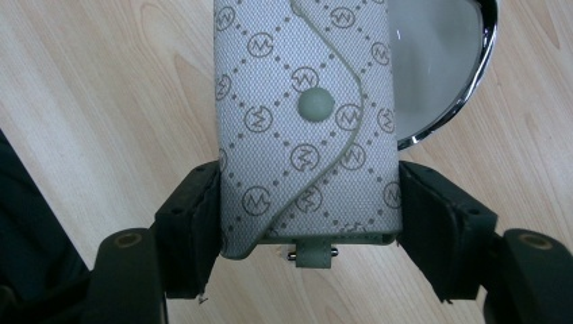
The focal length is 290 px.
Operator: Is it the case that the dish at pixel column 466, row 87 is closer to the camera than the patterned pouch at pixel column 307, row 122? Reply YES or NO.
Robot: NO
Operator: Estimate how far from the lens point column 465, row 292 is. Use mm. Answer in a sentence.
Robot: Relative to the camera, point column 465, row 292 sits at a depth of 71 millimetres.
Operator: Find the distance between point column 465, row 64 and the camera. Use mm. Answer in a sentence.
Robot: Measured from the camera, point column 465, row 64 is 129 millimetres away.
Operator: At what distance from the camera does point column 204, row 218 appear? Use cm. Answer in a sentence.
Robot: The z-distance from the camera to point column 204, row 218 is 7.4 centimetres.
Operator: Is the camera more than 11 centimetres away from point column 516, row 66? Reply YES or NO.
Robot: YES
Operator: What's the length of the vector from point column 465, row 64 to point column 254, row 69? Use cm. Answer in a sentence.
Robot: A string stretched from point column 465, row 64 to point column 254, row 69 would measure 10.0 centimetres.
